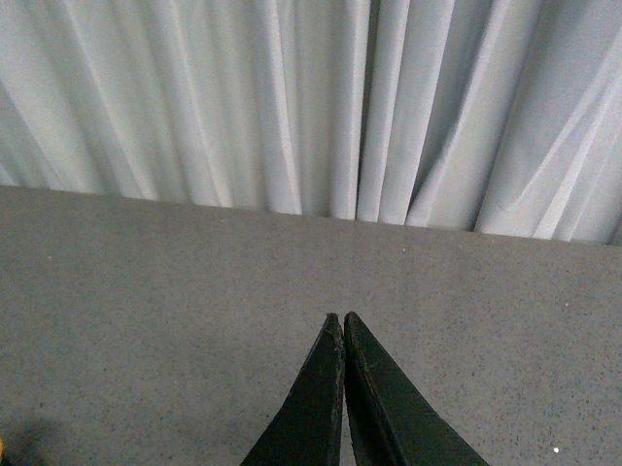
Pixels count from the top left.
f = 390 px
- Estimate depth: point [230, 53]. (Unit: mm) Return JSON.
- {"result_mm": 518}
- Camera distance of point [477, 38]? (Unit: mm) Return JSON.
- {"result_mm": 418}
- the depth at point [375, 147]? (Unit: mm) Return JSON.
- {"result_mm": 522}
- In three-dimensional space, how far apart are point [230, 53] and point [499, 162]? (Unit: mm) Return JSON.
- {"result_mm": 387}
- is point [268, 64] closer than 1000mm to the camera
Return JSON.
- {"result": true}
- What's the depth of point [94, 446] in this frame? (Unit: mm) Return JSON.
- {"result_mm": 325}
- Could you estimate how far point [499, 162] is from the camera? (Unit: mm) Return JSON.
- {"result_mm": 510}
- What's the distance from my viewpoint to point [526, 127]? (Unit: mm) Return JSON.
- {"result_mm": 460}
